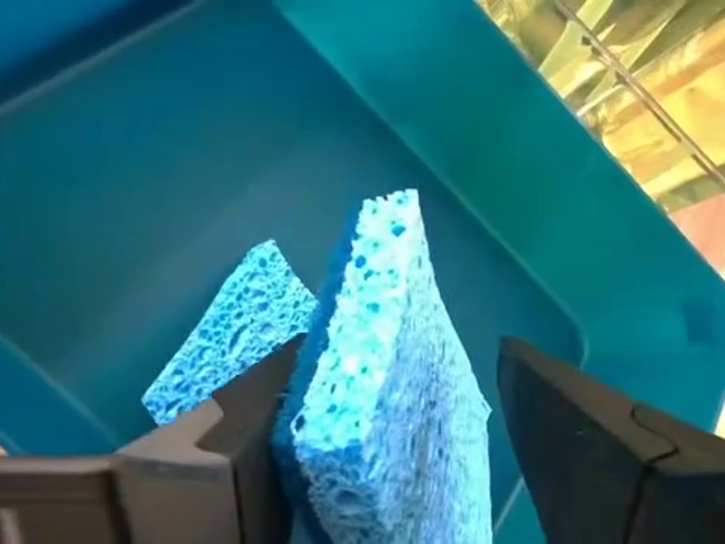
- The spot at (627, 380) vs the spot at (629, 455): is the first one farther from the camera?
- Yes.
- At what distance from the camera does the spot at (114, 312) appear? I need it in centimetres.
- Approximately 15.9 centimetres.
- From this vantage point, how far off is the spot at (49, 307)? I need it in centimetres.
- Approximately 15.1 centimetres.
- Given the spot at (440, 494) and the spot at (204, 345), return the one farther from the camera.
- The spot at (204, 345).
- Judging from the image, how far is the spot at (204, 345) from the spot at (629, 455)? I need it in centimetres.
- Approximately 13.3 centimetres.
